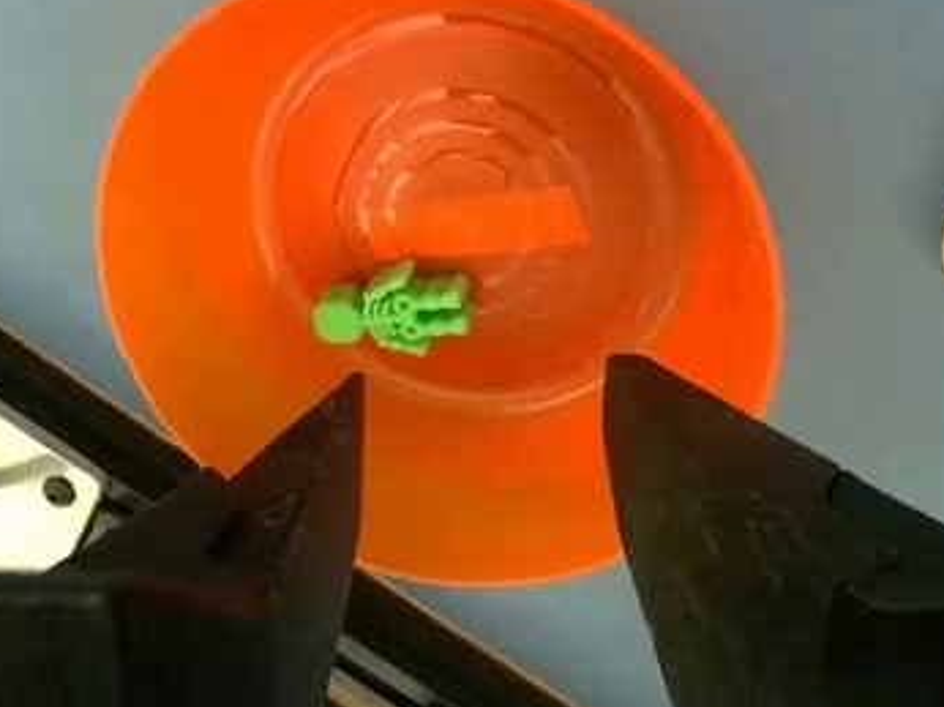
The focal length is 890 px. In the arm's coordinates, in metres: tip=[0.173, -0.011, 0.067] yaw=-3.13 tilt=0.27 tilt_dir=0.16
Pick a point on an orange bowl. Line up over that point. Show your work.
Orange bowl: at (407, 105)
Going straight down, the gripper lands at: (535, 197)
Gap right in the image ≈ -0.027 m
Gap up in the image ≈ 0.018 m
Image right, in the arm's axes = (cos(yaw), sin(yaw)) = (cos(-3.13), sin(-3.13)) = (-1.000, -0.012)
Image up, in the arm's axes = (-sin(yaw), cos(yaw)) = (0.012, -1.000)
Move = gap right · image right + gap up · image up = -0.027 · (-1.000, -0.012) + 0.018 · (0.012, -1.000) = (0.027, -0.018) m
Target = tip + move = (0.173, -0.011) + (0.027, -0.018) = (0.200, -0.029) m
Length of the move = √(0.027² + (-0.018)²) = 0.032 m
Lined up already (within 0.02 m)? 0.032 ≥ 0.02, so no
